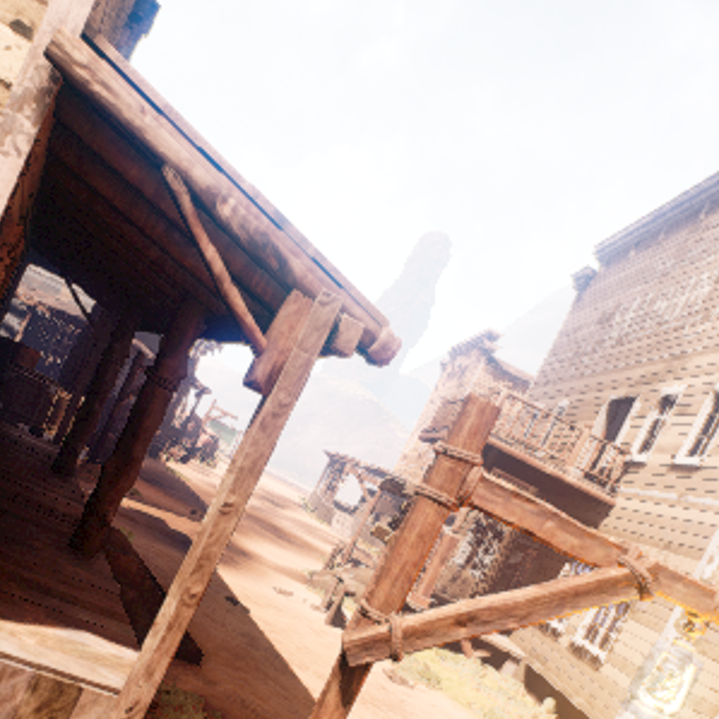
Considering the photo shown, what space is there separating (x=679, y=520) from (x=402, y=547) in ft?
38.7

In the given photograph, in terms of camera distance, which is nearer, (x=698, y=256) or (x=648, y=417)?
(x=648, y=417)

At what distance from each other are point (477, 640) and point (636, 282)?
37.1 feet

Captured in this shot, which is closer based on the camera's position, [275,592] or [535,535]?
[535,535]

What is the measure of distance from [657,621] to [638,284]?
1165 centimetres

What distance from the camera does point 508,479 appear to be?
21662 mm

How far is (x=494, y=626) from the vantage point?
3492 mm

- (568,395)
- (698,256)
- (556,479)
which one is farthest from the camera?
(568,395)

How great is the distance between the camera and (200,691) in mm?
7690

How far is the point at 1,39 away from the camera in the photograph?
392 centimetres

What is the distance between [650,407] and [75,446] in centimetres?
1231

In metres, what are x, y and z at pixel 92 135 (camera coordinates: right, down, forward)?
(-1.69, -1.34, 4.97)

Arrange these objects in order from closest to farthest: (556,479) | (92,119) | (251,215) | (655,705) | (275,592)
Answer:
1. (655,705)
2. (251,215)
3. (92,119)
4. (275,592)
5. (556,479)

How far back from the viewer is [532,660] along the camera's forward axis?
15.7m

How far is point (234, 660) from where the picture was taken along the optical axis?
30.7ft

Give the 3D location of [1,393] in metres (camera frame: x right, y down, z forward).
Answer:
(-7.37, 0.72, 15.16)

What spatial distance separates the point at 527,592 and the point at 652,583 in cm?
56

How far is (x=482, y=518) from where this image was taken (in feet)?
79.8

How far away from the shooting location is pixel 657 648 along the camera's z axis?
374 centimetres

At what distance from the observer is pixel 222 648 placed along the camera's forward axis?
9643 mm

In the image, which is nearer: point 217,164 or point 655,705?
point 655,705

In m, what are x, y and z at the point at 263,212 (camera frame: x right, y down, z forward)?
(-0.57, -0.79, 4.58)

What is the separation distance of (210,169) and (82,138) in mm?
1137
